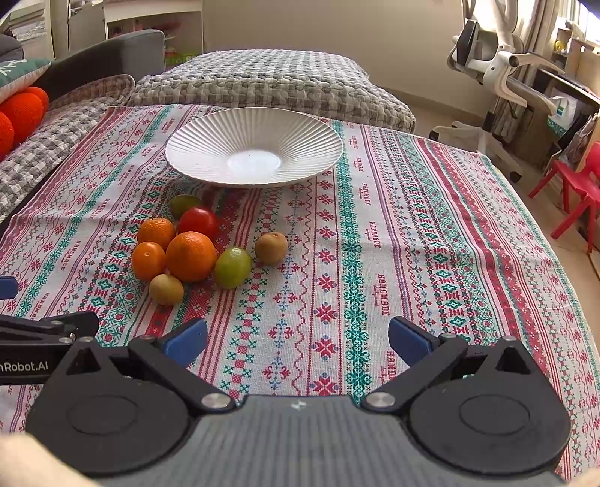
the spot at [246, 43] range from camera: 1.491m
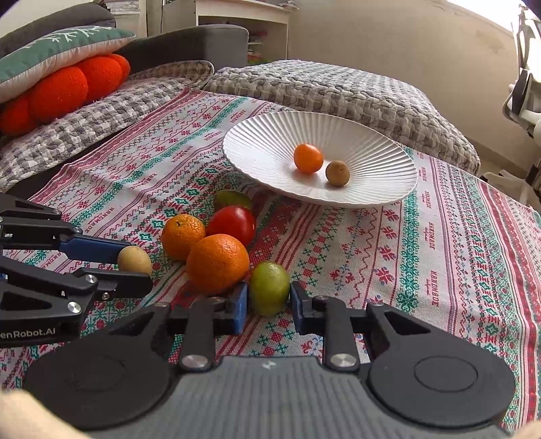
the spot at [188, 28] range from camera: 0.469m
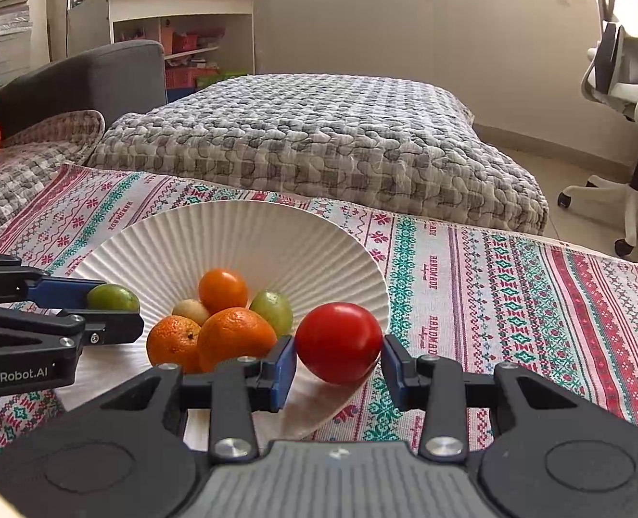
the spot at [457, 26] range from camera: 1.363m
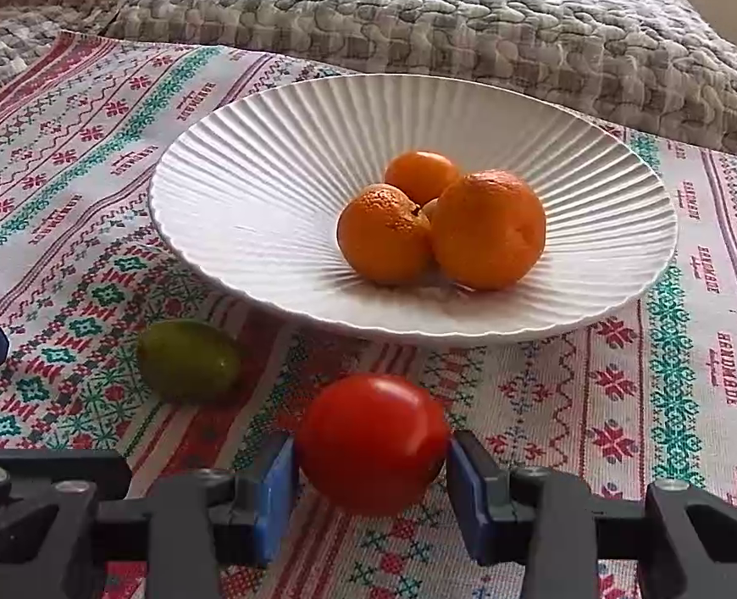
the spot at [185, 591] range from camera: 0.064m
